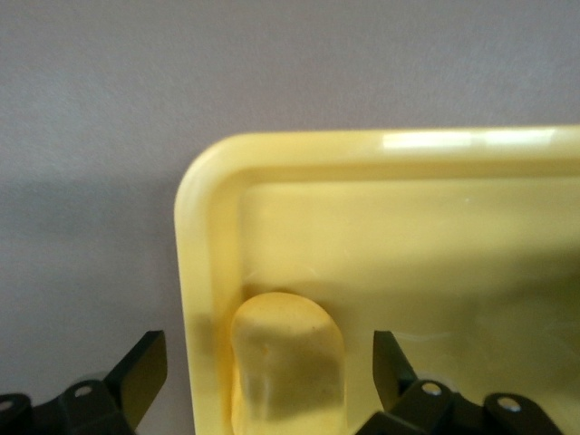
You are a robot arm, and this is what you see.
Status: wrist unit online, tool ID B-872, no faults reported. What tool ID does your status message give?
B-872
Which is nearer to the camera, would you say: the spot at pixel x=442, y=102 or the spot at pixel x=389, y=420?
The spot at pixel x=389, y=420
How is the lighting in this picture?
It is a bit dim and uneven, with soft shadows over the tray and bright reflections on its rim.
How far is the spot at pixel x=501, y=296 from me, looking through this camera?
Approx. 18.9 cm
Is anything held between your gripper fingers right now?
No, the fingers are spread apart and don't appear to be gripping anything.
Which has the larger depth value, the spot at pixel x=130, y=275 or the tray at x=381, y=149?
The spot at pixel x=130, y=275
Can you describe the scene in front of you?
A yellow tray with rounded corners and a raised rim lies on a plain grey surface. Inside it, near its left side, is a smooth, pale yellow object with a rounded end. Two black gripper fingers reach in from the bottom of the view.
